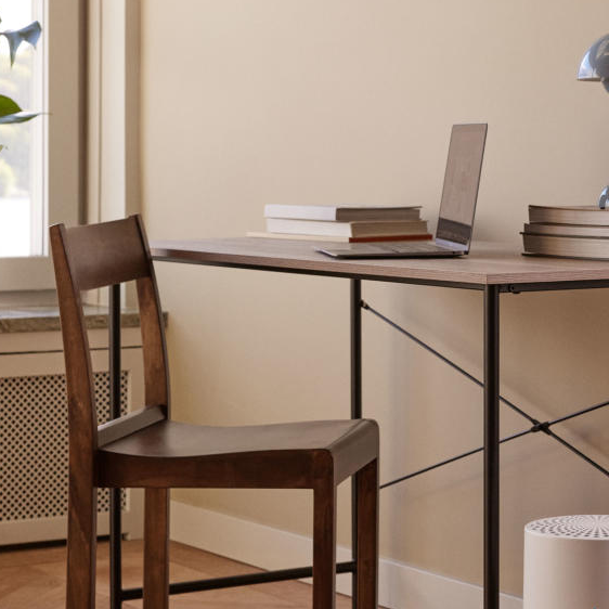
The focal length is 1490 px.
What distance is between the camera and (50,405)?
3576 mm

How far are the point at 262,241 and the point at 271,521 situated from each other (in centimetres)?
85

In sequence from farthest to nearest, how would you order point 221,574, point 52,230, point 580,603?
point 221,574 → point 52,230 → point 580,603

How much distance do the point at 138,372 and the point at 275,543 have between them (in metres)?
0.61

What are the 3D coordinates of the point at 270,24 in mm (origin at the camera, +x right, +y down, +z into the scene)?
(-76, -616, 3313)

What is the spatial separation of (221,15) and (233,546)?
1.23 meters

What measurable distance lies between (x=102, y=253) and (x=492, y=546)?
0.78 meters

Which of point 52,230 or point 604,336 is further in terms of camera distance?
point 604,336

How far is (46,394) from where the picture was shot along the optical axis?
356cm

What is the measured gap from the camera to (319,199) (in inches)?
126

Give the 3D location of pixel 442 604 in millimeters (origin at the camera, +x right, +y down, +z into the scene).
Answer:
(275, 595, 2932)

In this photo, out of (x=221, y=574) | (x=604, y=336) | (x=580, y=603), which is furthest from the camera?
(x=221, y=574)

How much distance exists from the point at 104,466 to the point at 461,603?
984 millimetres

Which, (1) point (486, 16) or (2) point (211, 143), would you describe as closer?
(1) point (486, 16)

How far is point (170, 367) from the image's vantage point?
3.66 meters

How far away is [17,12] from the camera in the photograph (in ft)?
12.4

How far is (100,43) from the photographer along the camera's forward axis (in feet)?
12.4

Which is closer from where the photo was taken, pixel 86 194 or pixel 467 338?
pixel 467 338

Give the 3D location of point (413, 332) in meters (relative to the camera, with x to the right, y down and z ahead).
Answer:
(0.22, 0.06, 2.98)

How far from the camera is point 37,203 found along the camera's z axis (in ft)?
12.5

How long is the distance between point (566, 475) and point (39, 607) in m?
1.13

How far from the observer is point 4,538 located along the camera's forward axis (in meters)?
3.51

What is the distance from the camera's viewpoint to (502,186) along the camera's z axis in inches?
110
